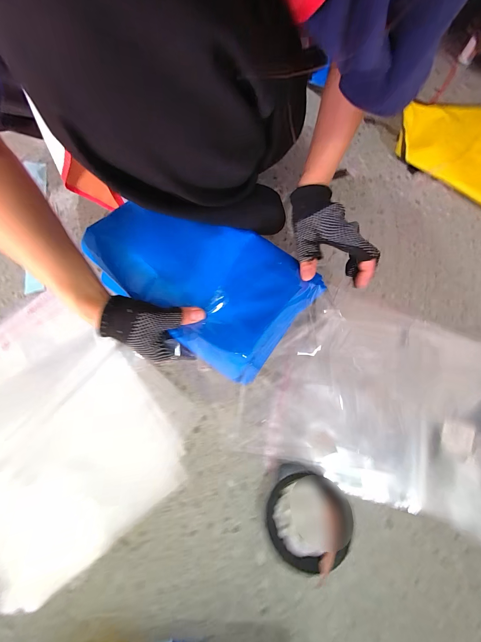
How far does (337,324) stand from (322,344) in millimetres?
42

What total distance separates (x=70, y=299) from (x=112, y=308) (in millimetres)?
41

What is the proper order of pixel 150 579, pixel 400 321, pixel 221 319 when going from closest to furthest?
1. pixel 221 319
2. pixel 150 579
3. pixel 400 321

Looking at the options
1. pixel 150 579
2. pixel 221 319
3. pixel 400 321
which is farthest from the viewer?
pixel 400 321

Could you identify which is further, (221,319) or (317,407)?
(317,407)

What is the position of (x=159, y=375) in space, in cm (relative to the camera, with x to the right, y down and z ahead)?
(-13.3, 8.9, 43.4)

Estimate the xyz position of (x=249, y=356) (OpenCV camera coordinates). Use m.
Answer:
(0.010, 0.039, 0.292)

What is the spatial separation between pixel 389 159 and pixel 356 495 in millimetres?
640

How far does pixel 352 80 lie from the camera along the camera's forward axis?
271 millimetres

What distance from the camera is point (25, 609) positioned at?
13.59 inches

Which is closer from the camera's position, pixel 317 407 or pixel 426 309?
pixel 317 407

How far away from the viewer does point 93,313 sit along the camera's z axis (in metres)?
0.291

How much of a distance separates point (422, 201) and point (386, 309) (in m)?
0.253

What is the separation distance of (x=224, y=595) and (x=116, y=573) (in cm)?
14.8

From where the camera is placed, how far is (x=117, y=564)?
1.170 feet

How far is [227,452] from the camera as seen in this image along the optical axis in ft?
1.298

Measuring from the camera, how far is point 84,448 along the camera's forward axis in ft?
1.303

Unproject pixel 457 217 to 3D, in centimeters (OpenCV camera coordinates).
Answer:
(42.5, -20.2, 51.8)

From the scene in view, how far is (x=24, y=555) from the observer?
0.363 m

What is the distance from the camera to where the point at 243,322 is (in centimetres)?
30.7

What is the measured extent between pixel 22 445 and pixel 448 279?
2.488ft

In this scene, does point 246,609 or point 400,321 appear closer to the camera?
point 246,609

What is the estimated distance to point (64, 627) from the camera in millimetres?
337
